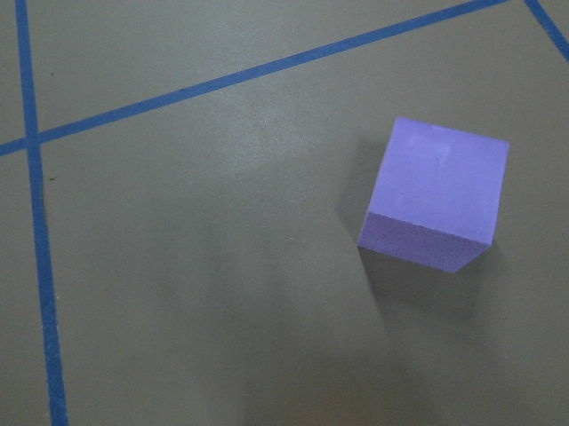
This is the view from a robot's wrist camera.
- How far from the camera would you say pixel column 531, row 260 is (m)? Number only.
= 0.252
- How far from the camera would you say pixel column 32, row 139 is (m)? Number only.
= 0.307
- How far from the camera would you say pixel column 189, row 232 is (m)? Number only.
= 0.273
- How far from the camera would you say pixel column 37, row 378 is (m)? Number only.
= 0.246
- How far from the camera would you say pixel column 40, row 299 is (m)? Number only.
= 0.263
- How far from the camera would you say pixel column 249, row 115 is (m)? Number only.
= 0.301
